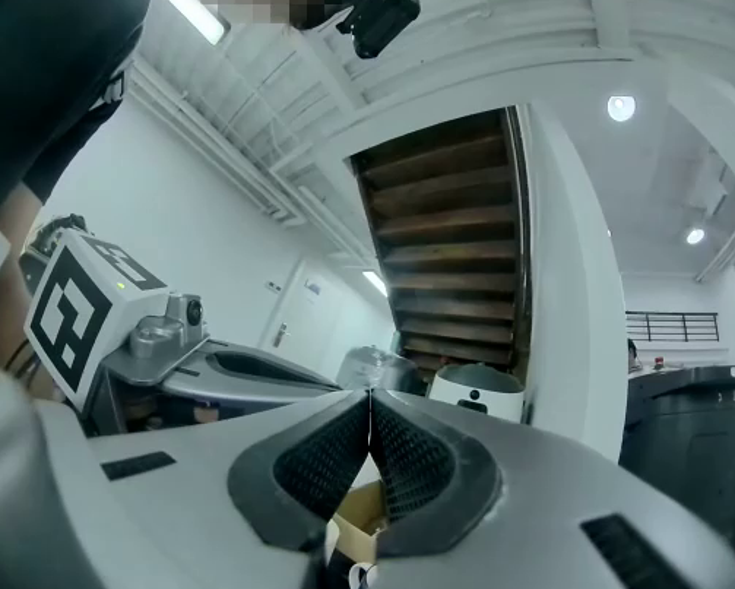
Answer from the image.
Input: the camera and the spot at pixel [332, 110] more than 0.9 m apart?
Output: yes
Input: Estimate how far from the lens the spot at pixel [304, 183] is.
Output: around 2.12 m
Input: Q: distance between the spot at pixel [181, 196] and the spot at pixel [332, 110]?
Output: around 1.67 m
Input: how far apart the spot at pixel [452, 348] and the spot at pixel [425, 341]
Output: around 0.29 m
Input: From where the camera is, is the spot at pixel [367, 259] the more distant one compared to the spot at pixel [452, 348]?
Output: yes
